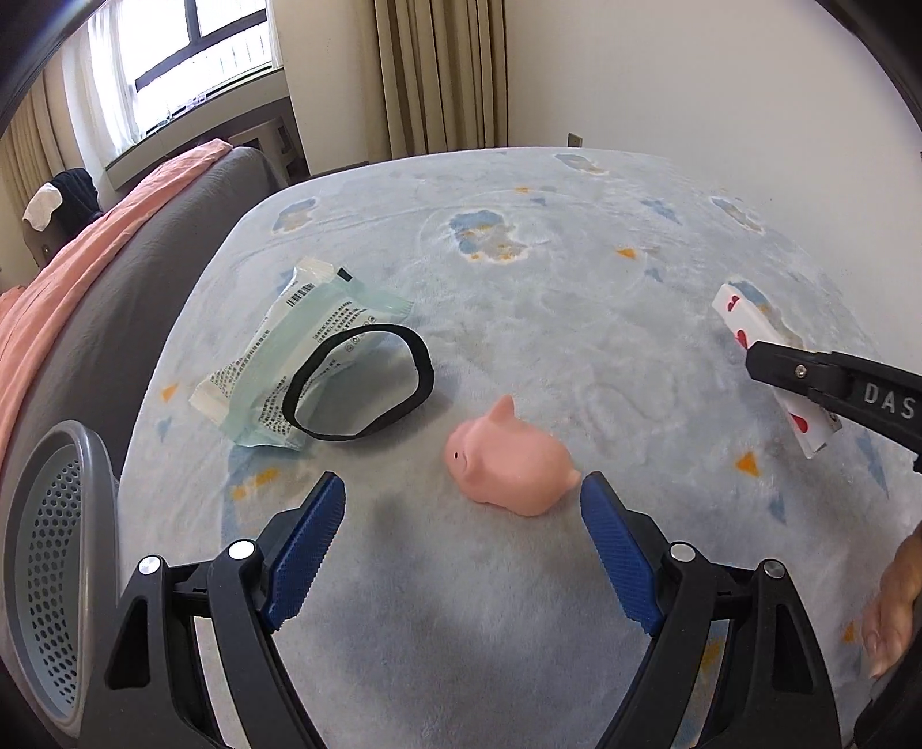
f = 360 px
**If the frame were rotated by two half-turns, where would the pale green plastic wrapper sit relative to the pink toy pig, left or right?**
Left

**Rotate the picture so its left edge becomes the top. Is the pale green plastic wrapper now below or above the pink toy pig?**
Above

